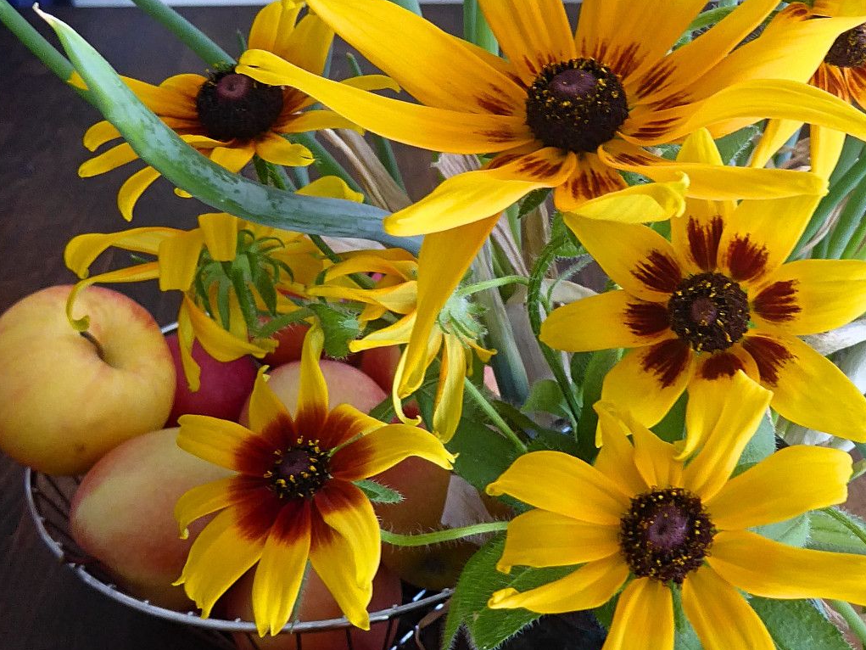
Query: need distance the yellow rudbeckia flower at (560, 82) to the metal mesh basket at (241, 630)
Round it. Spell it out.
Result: Twenty-seven centimetres.
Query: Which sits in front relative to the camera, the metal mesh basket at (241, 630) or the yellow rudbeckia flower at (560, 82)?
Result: The yellow rudbeckia flower.
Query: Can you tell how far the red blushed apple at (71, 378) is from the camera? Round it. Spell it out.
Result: Sixty-two centimetres.
